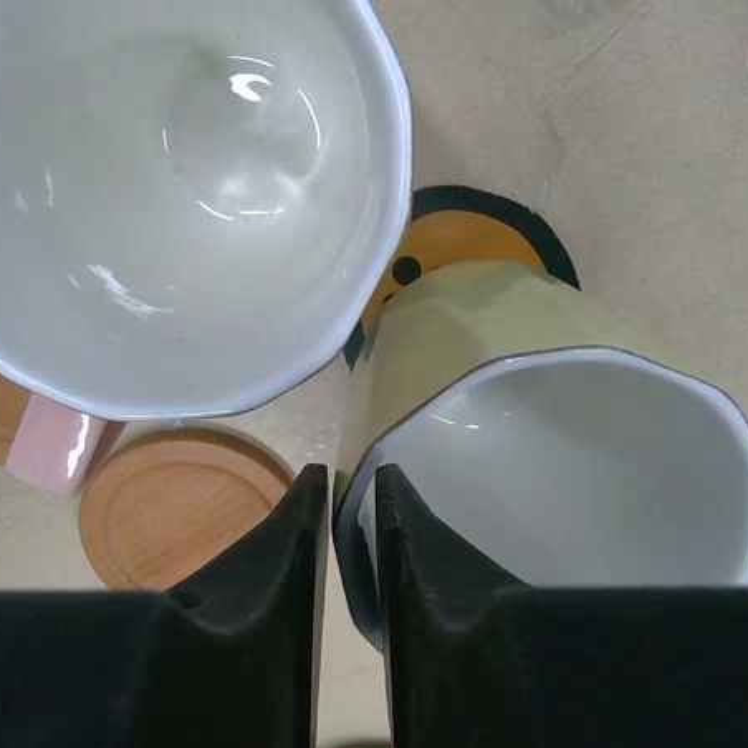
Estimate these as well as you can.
> Should a planner that only sees the right half of the picture be able to grasp the cup?
A) yes
B) no
B) no
> If the camera were rotated 180 degrees about its viewing axis, would the cup appear to the right of the gripper?
A) yes
B) no
A) yes
> Which way should the tan coaster at (177, 495) slide to get farther from the centre of the photo, left or right?
A) left
B) right
A) left
